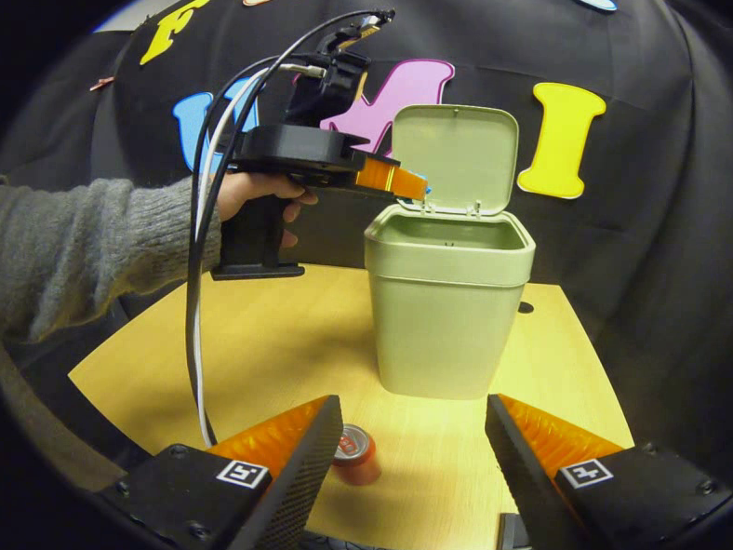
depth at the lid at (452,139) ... 41.1 centimetres
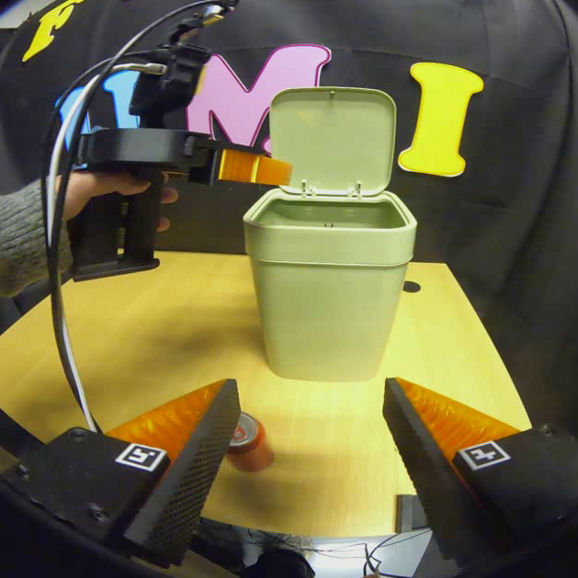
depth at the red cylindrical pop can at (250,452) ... 23.4 centimetres
